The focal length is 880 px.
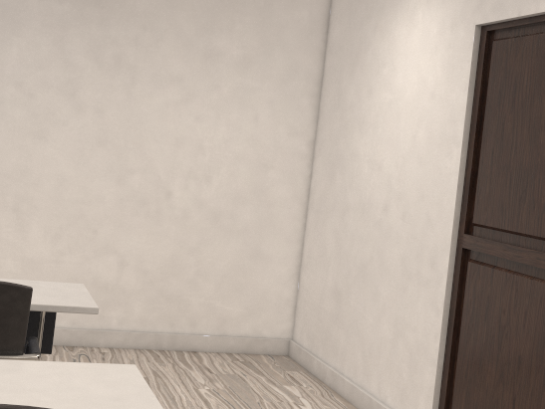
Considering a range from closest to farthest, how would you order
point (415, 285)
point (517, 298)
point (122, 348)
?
point (517, 298) → point (415, 285) → point (122, 348)

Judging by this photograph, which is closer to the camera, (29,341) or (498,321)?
(29,341)

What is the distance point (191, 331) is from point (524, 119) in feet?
10.7

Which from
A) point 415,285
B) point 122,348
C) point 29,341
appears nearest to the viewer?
point 29,341

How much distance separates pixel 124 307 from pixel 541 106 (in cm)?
349

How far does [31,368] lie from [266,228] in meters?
4.10

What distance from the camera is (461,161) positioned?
15.7ft

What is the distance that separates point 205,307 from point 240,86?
1.68 meters

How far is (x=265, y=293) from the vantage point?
6.80 meters

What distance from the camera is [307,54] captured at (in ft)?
22.1

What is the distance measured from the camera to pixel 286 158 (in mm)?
6756

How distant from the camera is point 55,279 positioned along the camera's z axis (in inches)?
248

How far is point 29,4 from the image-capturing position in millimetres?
6052

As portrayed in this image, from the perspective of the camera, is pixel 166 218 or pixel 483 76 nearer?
pixel 483 76

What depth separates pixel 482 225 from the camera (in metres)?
4.61

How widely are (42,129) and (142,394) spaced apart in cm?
392

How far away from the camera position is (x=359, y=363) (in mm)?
5744

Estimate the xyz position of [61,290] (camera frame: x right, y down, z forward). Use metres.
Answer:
(-0.97, 0.39, 4.10)

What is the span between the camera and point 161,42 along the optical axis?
6368 mm

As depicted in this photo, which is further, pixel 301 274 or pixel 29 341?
pixel 301 274

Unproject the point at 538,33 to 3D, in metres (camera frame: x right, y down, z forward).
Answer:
(1.30, -0.84, 4.28)

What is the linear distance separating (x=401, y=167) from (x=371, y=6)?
1305 millimetres

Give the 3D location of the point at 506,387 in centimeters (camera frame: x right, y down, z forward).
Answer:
(111, 87, 430)
